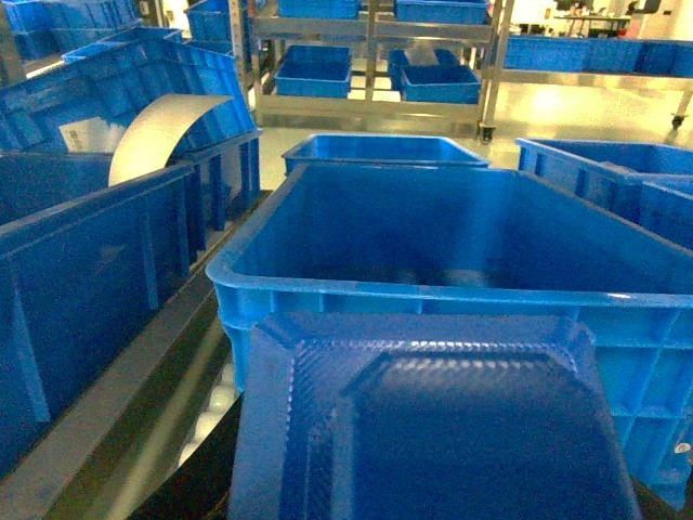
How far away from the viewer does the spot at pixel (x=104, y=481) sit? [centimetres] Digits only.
31.1
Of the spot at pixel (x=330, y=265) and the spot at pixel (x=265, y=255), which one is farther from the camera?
spot at pixel (x=330, y=265)
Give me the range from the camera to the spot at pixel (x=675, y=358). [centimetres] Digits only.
24.6
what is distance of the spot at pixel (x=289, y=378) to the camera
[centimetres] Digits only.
7.4
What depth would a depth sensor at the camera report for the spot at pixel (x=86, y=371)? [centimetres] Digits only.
38.4
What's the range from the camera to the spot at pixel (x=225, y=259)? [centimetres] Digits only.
25.9
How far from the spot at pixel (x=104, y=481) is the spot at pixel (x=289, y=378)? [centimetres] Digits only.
31.9
